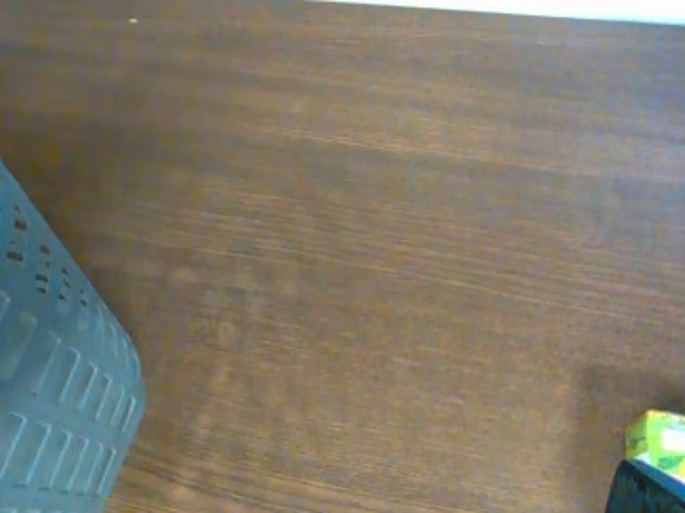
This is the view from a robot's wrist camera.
What is the depth value of point <296, 287>?

438 millimeters

i need the depth for point <27, 449>

246 millimeters

Where along the depth axis is point <416, 285>, counting from the camera?

431 millimeters

Is point <168, 492> more than 200 millimeters from where the picture was taken?

yes

